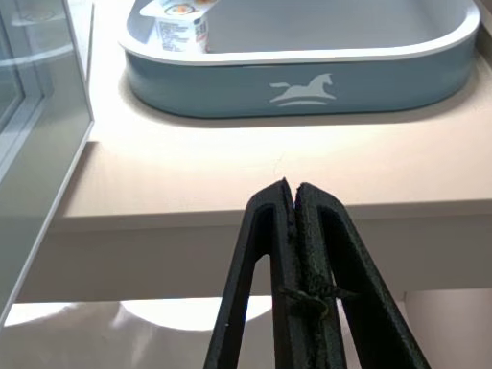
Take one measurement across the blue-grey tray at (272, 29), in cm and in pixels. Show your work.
Actual size ≈ 33.5 cm
Endpoints: (124, 51), (472, 0)
Apparent size = √((472 - 124)² + (51 - 0)²) = 352 px
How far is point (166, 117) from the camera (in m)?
0.568
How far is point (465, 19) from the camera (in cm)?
57.1
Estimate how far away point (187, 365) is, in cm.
73.3
